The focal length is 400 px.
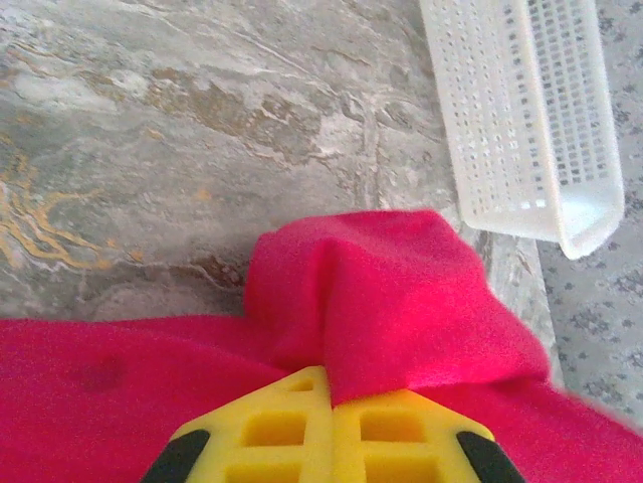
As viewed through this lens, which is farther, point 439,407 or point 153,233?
point 153,233

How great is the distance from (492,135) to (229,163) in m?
0.240

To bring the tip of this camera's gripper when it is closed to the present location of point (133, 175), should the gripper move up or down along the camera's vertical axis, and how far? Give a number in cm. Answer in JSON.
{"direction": "up", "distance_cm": 6.8}

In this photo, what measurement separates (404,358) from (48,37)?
20.4cm

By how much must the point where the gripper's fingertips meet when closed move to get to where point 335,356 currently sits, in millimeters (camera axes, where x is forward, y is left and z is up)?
(-12, 0, 12)

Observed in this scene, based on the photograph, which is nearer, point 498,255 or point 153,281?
point 153,281

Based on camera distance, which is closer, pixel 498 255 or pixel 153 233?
pixel 153 233

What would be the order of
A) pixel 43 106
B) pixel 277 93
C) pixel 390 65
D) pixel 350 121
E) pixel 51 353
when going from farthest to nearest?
pixel 390 65 → pixel 350 121 → pixel 277 93 → pixel 43 106 → pixel 51 353

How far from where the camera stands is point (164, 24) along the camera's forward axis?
21.1cm

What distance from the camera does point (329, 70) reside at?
296mm

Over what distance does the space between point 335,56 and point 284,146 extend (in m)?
0.096

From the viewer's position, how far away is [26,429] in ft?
0.448

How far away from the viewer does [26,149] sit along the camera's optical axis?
0.165 meters

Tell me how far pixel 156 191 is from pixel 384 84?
8.93 inches

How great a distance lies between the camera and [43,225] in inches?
6.55

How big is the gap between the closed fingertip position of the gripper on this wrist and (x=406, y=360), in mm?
24

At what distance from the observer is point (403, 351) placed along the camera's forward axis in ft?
0.262

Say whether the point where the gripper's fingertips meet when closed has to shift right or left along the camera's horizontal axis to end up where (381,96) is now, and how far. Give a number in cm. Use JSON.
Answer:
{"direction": "right", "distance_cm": 4.6}

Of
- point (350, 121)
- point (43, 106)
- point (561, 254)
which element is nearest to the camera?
point (43, 106)

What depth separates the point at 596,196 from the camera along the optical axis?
0.478 m

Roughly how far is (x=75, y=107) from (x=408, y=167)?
258 mm

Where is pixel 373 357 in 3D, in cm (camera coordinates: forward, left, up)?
(7.7, -0.9, -2.3)

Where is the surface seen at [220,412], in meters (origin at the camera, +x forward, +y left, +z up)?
(0.070, 0.019, -0.030)

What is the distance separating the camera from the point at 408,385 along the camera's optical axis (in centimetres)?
7.5

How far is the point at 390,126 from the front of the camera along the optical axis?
34.2cm

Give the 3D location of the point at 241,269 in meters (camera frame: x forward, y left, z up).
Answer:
(0.230, 0.049, -0.016)

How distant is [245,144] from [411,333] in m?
0.187
